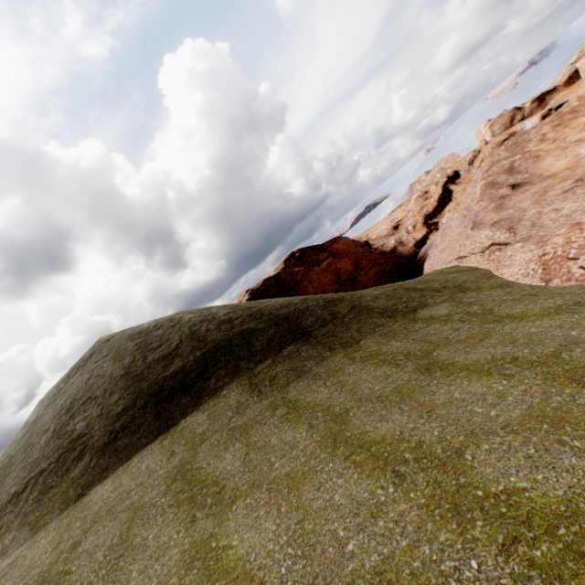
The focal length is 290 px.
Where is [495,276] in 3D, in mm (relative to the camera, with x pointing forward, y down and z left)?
(13086, -716, -9099)

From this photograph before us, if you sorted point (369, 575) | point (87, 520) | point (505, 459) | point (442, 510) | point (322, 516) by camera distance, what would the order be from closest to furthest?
point (369, 575) < point (442, 510) < point (505, 459) < point (322, 516) < point (87, 520)

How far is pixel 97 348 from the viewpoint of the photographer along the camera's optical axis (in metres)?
15.8

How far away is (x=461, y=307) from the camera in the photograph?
11.1 meters

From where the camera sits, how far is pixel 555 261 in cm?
999

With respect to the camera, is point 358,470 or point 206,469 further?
point 206,469

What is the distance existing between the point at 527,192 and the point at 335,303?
44.7 feet

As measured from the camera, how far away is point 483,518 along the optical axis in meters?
3.22

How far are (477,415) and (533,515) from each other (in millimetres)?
2286

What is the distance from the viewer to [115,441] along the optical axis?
33.4 feet

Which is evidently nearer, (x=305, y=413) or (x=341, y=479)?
(x=341, y=479)

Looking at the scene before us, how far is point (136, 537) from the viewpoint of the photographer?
6.25 metres

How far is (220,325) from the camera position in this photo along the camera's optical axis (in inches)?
566

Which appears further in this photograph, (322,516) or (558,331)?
(558,331)

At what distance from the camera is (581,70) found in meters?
48.4

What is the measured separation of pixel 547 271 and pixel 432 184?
41606 mm

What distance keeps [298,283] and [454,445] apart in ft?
76.1

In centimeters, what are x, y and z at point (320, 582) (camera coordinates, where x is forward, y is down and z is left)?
(337, 334, -32)

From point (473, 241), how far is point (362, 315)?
920cm

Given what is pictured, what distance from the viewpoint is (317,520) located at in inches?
172

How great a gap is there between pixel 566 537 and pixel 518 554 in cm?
44

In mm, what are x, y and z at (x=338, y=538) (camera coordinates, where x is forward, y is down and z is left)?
(3844, 3237, -607)

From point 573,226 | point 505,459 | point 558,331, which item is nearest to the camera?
point 505,459
